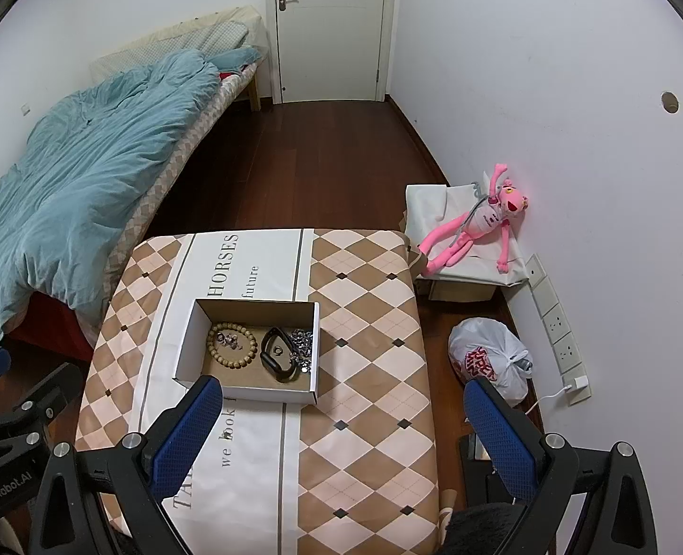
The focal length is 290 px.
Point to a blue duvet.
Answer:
[75, 172]

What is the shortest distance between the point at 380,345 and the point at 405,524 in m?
0.261

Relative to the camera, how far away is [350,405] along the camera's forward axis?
1.189 feet

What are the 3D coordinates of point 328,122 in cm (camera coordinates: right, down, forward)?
(-9.6, -110.5, 187.6)

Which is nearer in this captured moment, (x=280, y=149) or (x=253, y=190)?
(x=253, y=190)

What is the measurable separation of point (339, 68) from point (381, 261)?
7.112 ft

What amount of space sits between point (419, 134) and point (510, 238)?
1095 millimetres

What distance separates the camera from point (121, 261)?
55.7cm

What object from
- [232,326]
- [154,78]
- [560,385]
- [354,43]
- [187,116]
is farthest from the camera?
[354,43]

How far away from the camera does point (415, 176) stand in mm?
1482

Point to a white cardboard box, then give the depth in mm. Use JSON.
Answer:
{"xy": [188, 347], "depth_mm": 350}

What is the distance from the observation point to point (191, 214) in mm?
1267

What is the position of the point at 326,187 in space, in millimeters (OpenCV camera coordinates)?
(-75, -443, 1383)

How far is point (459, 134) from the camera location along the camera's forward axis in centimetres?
110.8

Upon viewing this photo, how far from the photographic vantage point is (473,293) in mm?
875

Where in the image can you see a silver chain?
(303,345)

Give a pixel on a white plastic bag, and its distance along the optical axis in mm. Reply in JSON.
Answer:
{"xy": [486, 356], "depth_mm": 661}

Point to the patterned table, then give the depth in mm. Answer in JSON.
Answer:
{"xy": [368, 352], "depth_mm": 410}

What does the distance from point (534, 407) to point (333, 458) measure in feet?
2.376

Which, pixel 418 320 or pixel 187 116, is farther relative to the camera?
pixel 187 116

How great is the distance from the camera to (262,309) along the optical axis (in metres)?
0.390

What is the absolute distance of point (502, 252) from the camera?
81.4 centimetres

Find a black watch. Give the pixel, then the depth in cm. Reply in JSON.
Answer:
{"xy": [276, 359], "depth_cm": 39.7}
